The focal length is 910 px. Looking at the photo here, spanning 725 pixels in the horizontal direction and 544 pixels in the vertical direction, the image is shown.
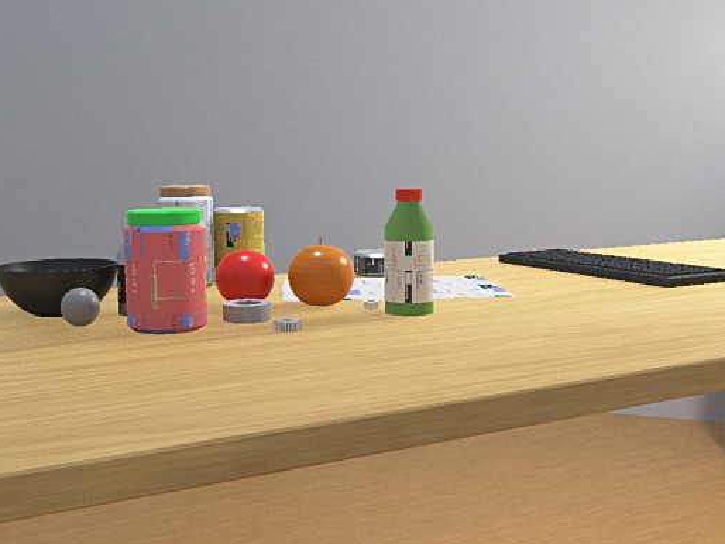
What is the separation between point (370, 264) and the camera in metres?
1.380

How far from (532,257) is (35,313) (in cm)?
79.9

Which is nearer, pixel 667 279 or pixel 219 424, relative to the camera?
pixel 219 424

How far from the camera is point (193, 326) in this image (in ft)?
3.114

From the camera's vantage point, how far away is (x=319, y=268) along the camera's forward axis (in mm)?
1076

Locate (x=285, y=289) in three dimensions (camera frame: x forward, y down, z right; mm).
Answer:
(1258, 24, -106)

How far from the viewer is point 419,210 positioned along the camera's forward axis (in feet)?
3.420

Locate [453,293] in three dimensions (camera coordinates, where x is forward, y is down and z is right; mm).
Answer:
(1209, 29, 118)

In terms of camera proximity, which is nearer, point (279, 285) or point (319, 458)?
point (319, 458)

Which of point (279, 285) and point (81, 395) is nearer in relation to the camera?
point (81, 395)

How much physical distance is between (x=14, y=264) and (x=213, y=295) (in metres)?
0.260

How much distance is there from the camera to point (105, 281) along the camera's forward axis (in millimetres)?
1050

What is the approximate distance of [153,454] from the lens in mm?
564

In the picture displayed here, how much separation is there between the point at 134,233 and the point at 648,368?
507 millimetres

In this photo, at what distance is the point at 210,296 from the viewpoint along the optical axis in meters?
1.200

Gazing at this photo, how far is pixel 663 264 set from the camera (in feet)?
4.499

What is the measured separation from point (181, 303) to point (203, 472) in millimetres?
376
